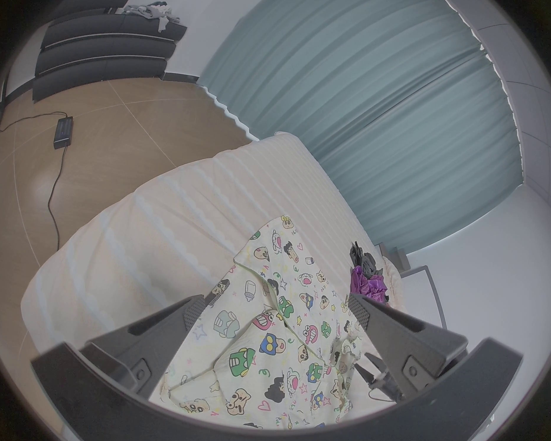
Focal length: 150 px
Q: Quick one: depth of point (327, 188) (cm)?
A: 98.5 centimetres
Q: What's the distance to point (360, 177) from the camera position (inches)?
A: 53.6 inches
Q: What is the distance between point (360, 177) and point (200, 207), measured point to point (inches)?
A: 59.5 inches
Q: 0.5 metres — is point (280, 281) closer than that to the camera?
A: Yes
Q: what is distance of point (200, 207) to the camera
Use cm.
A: 28.5 centimetres
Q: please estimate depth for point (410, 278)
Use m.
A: 1.354 metres
